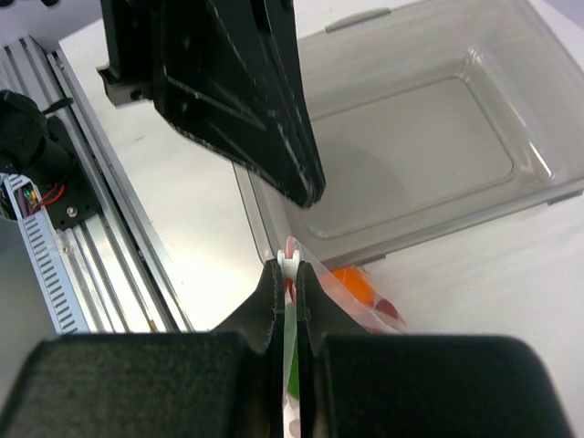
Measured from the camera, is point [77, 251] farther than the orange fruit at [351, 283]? Yes.
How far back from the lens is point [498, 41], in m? It's 0.496 m away.
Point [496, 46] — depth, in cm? Close to 50.1 cm.
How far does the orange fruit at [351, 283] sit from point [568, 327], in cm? 26.3 cm
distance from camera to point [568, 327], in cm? Somewhere near 40.9 cm.
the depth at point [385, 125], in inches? The camera is 20.4 in from point [385, 125].
